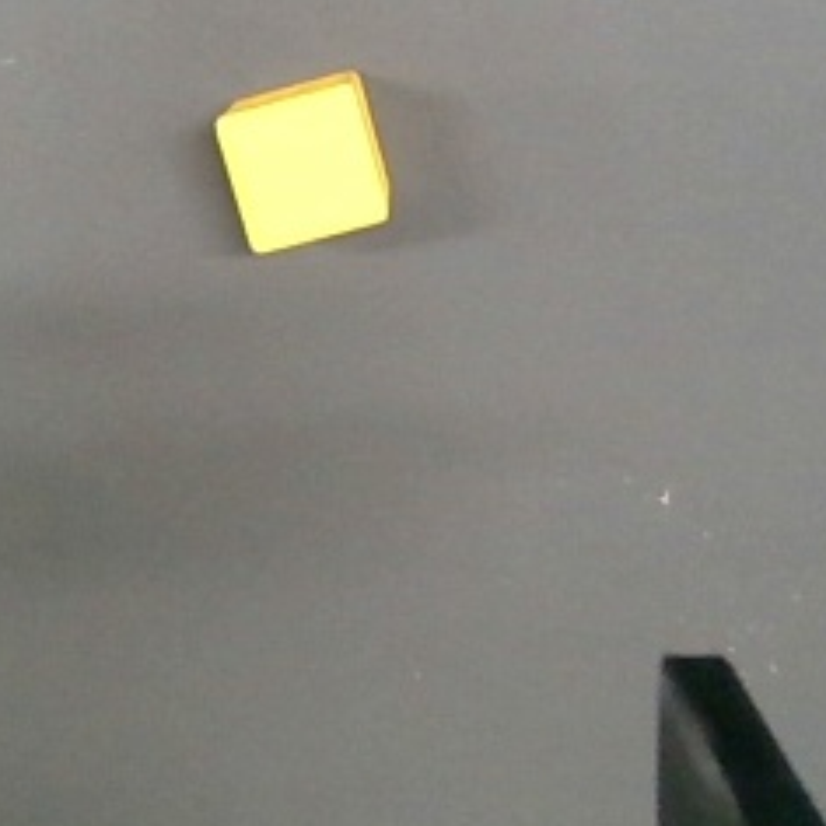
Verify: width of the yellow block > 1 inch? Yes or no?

Yes

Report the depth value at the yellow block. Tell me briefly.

18.6 inches.

